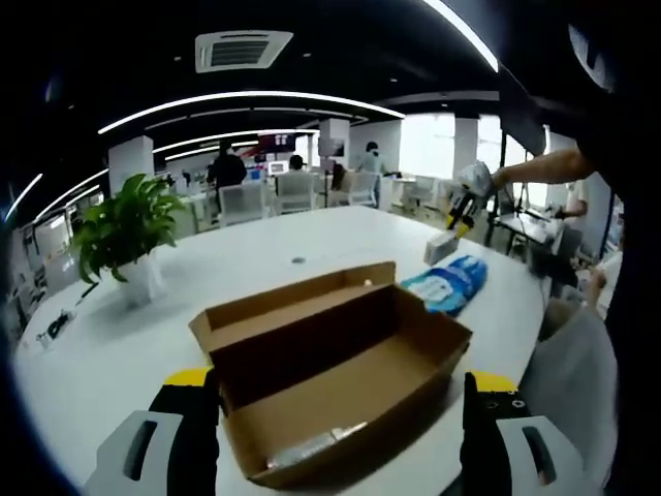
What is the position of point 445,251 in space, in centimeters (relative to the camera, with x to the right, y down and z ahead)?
(25.7, -4.7, 49.7)

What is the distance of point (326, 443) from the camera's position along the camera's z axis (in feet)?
0.564

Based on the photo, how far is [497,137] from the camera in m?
2.911

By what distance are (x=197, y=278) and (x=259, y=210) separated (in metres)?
1.659

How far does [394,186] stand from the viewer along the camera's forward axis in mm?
4329

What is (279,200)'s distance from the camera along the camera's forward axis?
2517 millimetres

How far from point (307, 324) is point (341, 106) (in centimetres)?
593.0

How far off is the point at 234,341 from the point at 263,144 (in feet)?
11.040

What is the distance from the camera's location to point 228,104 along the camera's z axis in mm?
3238

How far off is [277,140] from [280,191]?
1.076 metres

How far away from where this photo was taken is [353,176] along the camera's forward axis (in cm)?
288.6

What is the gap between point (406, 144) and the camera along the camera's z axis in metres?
4.606

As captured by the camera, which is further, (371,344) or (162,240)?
(162,240)

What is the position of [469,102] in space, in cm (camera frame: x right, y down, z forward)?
(264.5, -348.5, 292.6)

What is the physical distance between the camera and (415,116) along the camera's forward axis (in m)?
4.117

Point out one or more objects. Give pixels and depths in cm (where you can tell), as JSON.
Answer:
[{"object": "shoe box", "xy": [341, 355], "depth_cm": 32.1}, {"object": "potted plant", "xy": [124, 233]}]

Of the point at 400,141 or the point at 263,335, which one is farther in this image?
the point at 400,141

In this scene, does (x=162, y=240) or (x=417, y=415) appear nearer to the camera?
(x=417, y=415)
